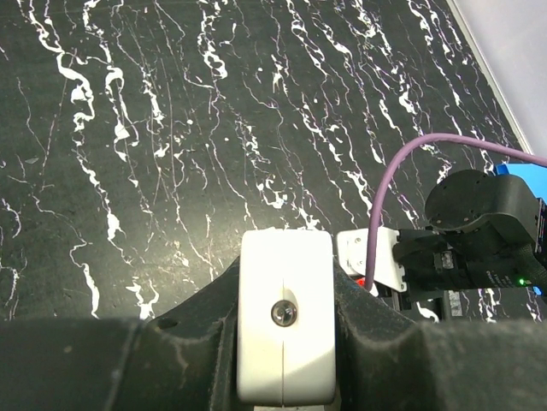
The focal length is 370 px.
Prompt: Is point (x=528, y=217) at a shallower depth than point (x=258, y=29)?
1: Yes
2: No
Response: 1

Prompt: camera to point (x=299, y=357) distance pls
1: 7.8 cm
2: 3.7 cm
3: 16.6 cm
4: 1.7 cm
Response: 1

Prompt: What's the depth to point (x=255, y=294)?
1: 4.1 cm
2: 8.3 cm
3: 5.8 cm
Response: 2

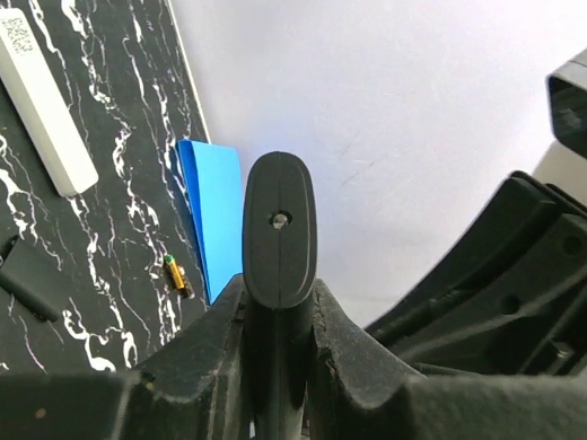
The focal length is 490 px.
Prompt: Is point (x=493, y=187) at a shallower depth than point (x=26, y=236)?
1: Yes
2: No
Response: 2

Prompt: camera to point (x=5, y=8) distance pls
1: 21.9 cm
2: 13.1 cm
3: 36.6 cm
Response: 3

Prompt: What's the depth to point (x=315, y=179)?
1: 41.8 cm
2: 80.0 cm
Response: 2

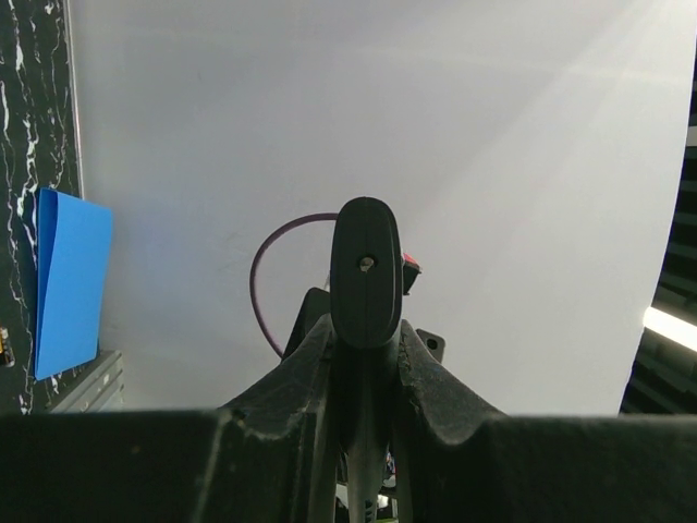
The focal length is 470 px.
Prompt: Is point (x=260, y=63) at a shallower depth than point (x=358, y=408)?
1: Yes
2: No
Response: 2

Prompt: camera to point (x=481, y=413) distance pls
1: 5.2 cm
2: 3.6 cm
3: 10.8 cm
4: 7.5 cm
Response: 4

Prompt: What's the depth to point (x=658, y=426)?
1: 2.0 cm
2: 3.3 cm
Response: 2

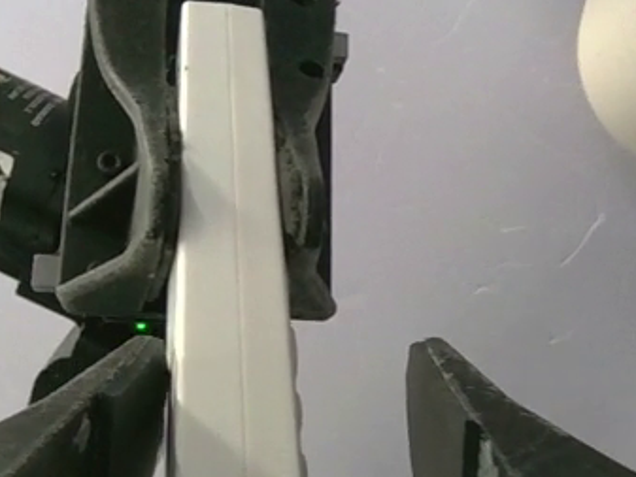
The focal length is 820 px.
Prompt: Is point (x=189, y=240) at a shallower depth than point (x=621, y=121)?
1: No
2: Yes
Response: 2

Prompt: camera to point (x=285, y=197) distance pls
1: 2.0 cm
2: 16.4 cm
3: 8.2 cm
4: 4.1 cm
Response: 2

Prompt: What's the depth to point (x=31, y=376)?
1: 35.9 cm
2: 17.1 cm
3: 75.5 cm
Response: 3

